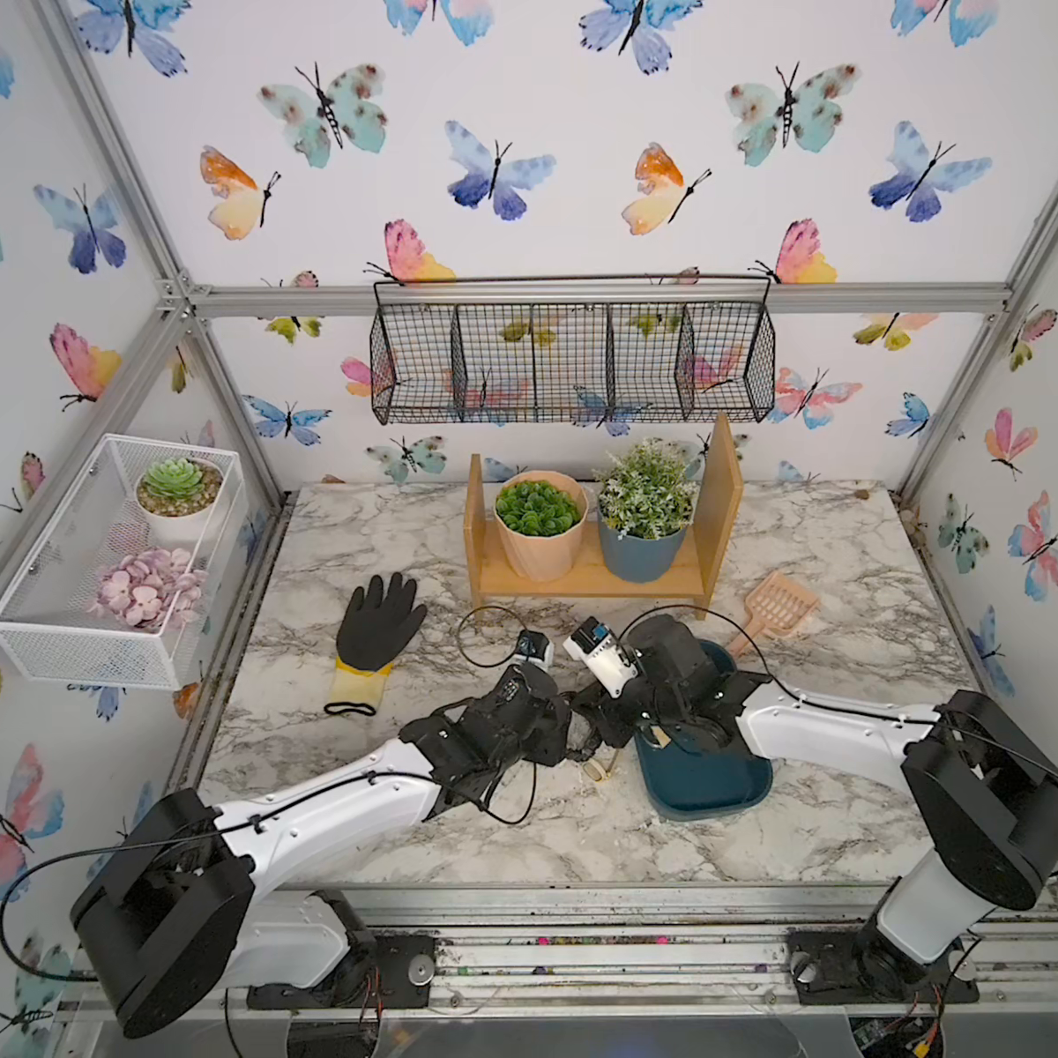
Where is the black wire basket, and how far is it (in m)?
(707, 350), 0.996 m
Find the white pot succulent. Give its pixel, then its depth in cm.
(175, 499), 72.7 cm
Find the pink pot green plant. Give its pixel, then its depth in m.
(540, 517), 0.930 m
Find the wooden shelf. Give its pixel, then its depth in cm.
(726, 465), 85.6 cm
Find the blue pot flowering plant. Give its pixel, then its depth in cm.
(645, 496), 90.2 cm
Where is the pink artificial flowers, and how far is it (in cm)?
(154, 587), 63.9 cm
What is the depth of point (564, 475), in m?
0.975
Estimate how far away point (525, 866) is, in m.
0.829
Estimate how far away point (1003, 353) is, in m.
0.996
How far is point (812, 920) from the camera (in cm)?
80.5
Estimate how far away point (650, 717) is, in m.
0.755
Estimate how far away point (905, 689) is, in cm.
98.5
